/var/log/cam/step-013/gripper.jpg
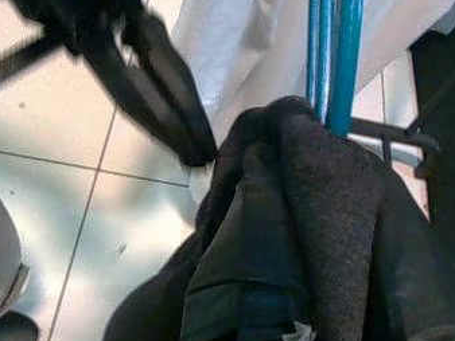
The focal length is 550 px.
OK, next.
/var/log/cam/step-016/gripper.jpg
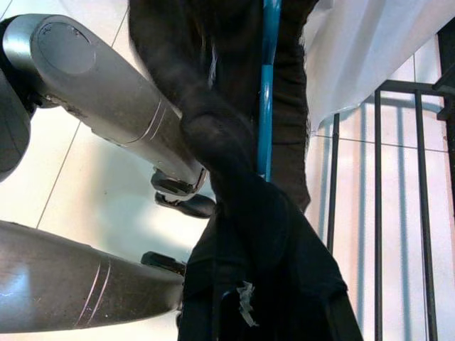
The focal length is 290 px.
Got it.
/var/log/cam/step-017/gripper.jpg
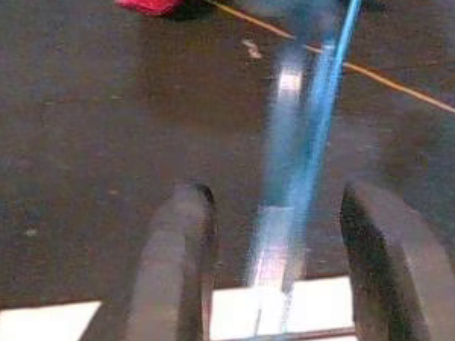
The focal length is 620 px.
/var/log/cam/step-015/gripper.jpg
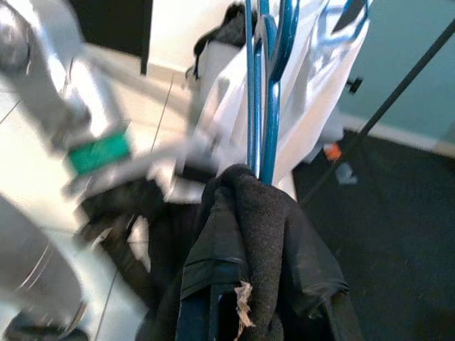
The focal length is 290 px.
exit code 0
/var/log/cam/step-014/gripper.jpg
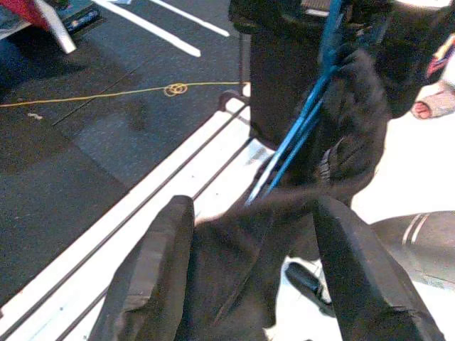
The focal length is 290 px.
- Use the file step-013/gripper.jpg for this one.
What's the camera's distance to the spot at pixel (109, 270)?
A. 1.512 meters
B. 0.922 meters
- B
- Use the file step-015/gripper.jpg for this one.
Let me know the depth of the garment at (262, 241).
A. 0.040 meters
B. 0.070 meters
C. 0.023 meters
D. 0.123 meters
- B
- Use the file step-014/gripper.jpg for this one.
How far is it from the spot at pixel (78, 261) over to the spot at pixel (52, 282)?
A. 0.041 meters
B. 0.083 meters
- B
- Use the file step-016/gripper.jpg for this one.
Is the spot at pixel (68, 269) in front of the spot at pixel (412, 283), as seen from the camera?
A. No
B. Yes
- B
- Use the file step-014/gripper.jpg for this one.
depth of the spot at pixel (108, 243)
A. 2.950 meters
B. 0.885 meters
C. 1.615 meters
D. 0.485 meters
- B
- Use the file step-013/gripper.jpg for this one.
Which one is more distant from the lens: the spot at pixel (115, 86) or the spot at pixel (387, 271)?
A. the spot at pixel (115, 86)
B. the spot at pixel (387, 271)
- A
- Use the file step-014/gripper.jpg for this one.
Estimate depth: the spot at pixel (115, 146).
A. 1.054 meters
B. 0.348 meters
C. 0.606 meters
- A
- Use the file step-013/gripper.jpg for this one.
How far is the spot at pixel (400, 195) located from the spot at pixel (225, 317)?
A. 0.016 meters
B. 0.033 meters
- B
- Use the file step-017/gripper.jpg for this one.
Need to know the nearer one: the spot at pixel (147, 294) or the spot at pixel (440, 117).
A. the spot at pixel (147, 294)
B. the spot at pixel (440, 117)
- A
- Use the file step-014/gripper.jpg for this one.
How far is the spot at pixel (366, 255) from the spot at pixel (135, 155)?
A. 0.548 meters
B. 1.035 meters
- B
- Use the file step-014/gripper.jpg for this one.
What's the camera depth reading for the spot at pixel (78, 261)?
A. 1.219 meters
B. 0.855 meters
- B
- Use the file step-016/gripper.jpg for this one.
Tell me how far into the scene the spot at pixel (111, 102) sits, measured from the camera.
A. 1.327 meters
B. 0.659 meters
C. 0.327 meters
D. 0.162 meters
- C
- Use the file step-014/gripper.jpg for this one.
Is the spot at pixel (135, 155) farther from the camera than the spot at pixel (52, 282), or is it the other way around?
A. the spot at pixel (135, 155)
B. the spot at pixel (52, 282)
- A
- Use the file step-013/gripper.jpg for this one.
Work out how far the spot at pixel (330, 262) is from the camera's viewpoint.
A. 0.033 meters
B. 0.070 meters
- B
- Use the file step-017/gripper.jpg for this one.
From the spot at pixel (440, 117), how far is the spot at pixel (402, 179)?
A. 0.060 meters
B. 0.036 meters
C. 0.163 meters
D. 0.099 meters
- C
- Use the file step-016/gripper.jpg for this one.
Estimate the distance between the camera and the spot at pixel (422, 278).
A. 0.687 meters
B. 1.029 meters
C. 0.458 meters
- A
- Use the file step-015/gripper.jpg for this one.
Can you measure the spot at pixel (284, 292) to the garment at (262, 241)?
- 0.012 meters
